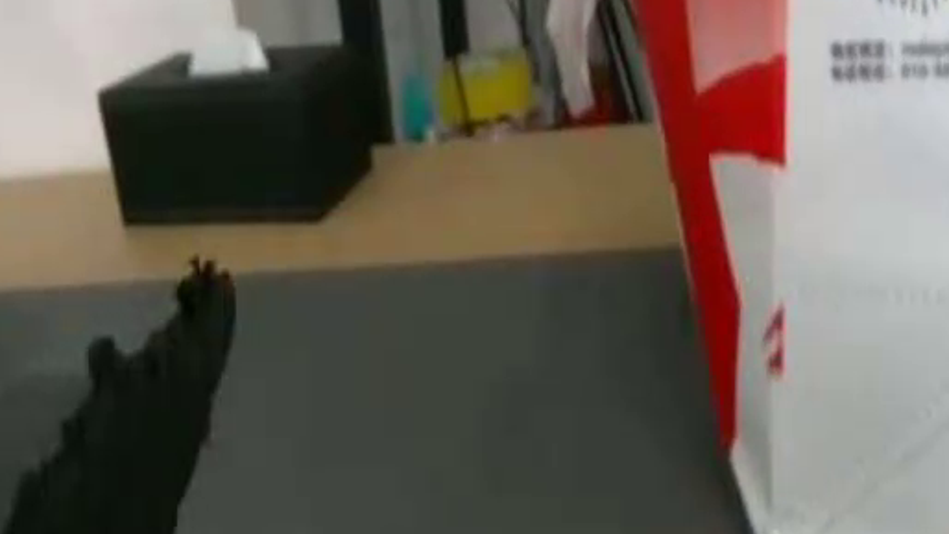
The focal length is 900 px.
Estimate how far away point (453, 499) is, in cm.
45.8
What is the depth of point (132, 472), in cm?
9.4
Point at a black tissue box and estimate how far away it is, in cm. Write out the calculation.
Pixel: (270, 145)
Opposite edges: (107, 140), (369, 131)
Apparent span = sqrt((369 - 107)^2 + (140 - 131)^2) = 262 px
Actual span ≈ 22.9 cm
Distance from the camera = focal length * actual span / apparent span = 900 * 22.9 / 262 = 78.7 cm
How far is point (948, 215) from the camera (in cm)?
32.9
